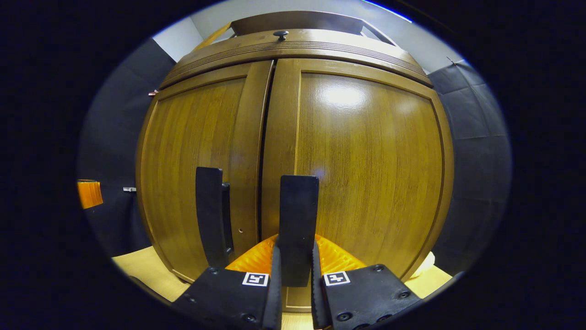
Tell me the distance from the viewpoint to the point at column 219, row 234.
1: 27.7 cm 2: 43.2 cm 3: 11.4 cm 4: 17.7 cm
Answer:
3
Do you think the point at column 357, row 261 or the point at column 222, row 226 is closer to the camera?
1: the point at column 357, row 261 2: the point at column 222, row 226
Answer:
1
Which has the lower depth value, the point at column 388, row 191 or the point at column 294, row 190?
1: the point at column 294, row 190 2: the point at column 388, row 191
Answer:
1
